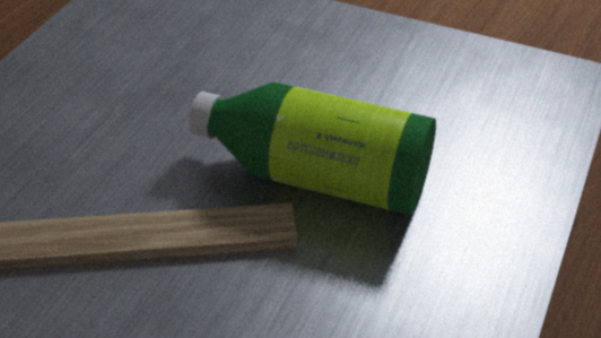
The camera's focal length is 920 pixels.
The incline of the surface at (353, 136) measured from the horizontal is 33°.
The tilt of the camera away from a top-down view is 48°.
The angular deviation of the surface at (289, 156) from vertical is 17°.
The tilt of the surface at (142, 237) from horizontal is 0°.
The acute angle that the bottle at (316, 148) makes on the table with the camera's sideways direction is 20°.
